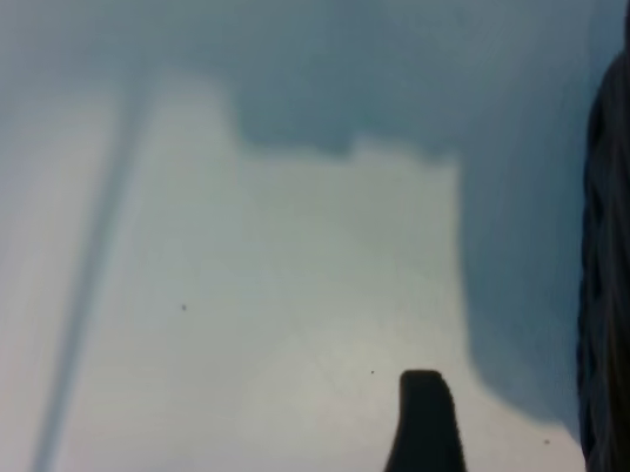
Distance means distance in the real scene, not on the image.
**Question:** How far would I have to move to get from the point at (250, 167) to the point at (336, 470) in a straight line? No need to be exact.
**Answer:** 10 centimetres

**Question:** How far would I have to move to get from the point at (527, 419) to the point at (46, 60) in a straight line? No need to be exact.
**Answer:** 18 centimetres

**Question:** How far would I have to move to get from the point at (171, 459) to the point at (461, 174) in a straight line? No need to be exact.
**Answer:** 13 centimetres

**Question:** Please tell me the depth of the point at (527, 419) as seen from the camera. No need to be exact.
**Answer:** 19 centimetres

